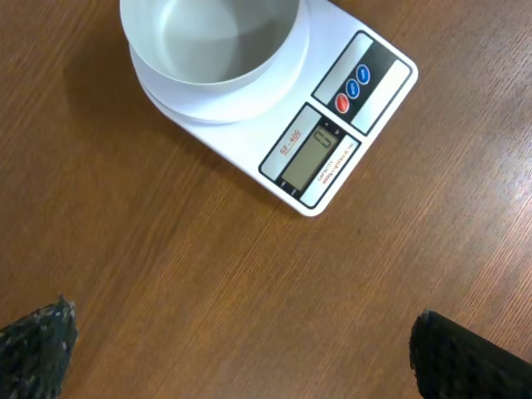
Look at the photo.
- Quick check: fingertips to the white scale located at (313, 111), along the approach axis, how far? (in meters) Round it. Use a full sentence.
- Looking down the gripper's axis, the fingertips are behind the white scale located at (313, 111) by 0.22 m.
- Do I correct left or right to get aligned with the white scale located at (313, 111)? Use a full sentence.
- Relative to the gripper, the white scale located at (313, 111) is on the right.
